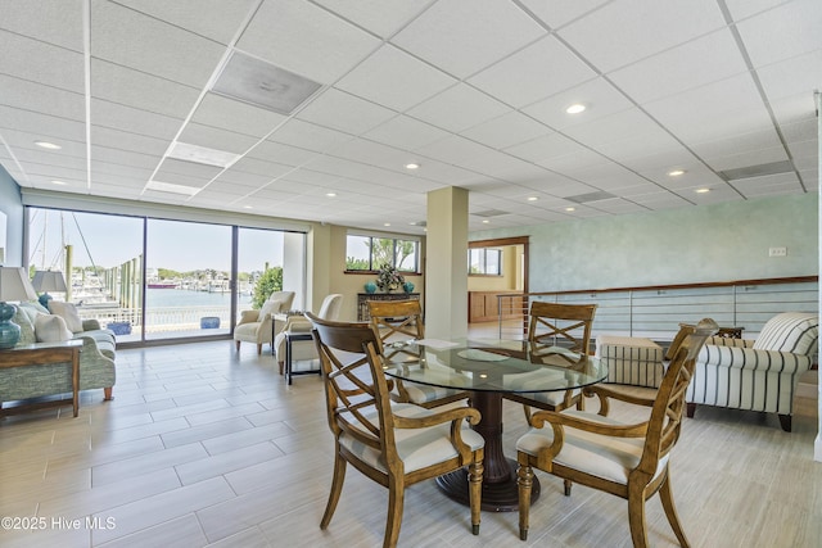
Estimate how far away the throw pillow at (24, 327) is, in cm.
348.0
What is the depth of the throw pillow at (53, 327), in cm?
358.4
